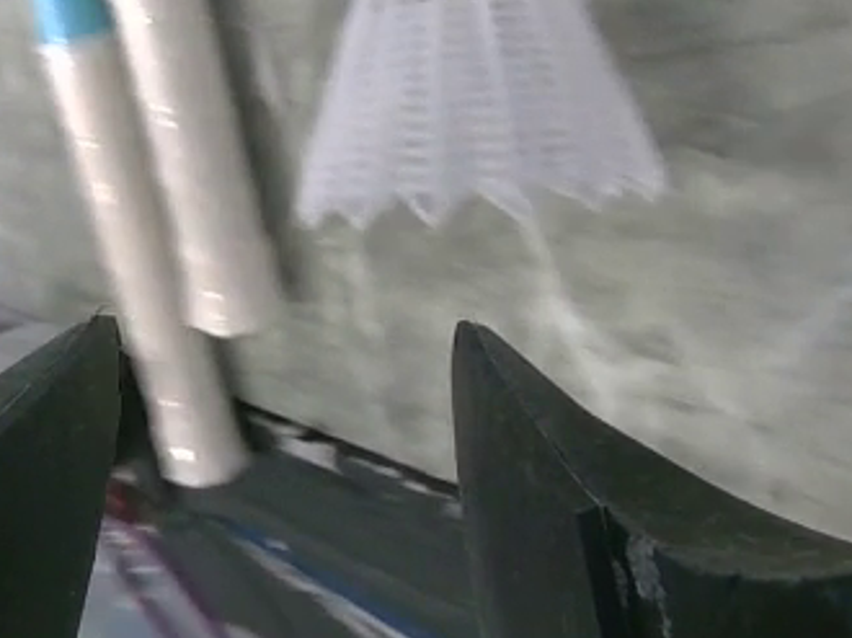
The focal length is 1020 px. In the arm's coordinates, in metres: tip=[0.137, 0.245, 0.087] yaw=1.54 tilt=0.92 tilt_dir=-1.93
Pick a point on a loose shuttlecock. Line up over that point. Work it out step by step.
Loose shuttlecock: pixel (471, 65)
Going straight down, the gripper lands at: (619, 164)
Gap right in the image ≈ -0.005 m
Gap up in the image ≈ 0.030 m
Image right, in the arm's axes = (cos(yaw), sin(yaw)) = (cos(1.54), sin(1.54)) = (0.031, 1.000)
Image up, in the arm's axes = (-sin(yaw), cos(yaw)) = (-1.000, 0.031)
Move = gap right × image right + gap up × image up = -0.005 × (0.031, 1.000) + 0.030 × (-1.000, 0.031) = (-0.030, -0.004) m
Target = tip + move = (0.137, 0.245) + (-0.030, -0.004) = (0.107, 0.241) m
Distance to move = √((-0.030)² + (-0.004)²) = 0.030 m
Lined up to begin with (within 0.02 m)? 0.030 ≥ 0.02, so no
